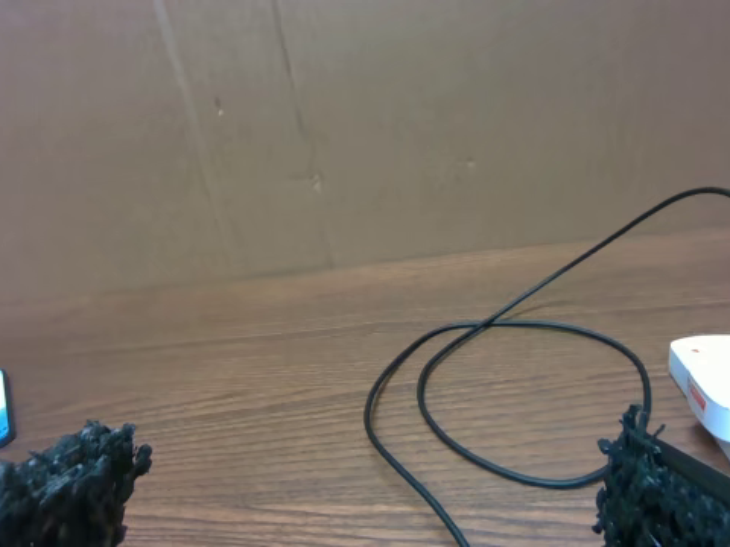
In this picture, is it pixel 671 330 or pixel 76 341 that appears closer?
pixel 671 330

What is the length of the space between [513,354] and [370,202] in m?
0.28

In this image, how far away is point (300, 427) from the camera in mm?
391

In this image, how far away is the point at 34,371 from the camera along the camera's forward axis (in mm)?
562

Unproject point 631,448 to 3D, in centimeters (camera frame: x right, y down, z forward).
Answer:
(4.8, 3.2, 8.8)

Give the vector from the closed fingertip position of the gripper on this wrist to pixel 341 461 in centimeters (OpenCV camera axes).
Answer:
(-1.8, 9.9, 25.6)

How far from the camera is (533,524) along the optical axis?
0.910ft

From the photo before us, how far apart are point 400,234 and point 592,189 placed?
235 mm

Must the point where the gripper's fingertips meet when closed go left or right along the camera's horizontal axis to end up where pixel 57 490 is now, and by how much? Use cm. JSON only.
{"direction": "left", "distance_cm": 4.6}

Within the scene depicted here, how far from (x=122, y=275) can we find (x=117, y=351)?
199 millimetres

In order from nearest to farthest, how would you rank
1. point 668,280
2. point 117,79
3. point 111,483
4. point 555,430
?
point 111,483, point 555,430, point 668,280, point 117,79

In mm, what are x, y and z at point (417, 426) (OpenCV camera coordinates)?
(39, 114, 367)

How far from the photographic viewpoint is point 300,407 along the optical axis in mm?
412

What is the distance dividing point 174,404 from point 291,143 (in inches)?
13.06

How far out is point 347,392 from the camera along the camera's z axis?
41.9cm

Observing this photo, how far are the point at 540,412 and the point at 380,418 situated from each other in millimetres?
118

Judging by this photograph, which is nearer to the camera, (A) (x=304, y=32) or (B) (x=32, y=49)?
(A) (x=304, y=32)

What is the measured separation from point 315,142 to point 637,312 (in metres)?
0.40

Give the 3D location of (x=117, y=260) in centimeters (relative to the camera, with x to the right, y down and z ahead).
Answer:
(-35.9, -1.9, 72.1)

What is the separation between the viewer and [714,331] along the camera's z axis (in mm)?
395

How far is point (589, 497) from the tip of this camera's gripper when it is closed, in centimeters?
25.0

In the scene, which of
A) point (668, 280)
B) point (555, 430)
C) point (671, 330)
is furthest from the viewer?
point (668, 280)

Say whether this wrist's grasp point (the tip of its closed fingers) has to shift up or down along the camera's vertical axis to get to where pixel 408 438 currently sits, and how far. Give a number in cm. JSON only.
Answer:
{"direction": "down", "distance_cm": 8.5}

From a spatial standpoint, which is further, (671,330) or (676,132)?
(676,132)

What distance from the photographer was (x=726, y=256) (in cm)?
49.5

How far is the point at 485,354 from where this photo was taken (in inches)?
16.83

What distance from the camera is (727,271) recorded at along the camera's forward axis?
47.2 centimetres
